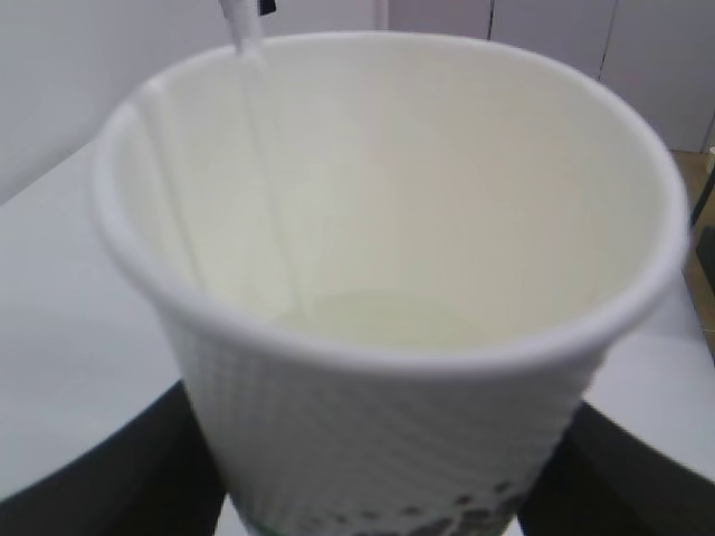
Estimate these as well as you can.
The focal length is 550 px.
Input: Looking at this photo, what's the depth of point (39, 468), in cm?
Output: The camera is 30.0 cm from point (39, 468).
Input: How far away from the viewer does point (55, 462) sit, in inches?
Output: I'd say 11.9 in.
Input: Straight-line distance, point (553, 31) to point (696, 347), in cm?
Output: Approximately 125.8 cm.
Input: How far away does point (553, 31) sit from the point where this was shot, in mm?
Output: Depth: 1408 mm.
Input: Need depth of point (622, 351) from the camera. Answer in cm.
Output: 34.9 cm or so.
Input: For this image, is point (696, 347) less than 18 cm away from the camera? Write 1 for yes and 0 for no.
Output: 0
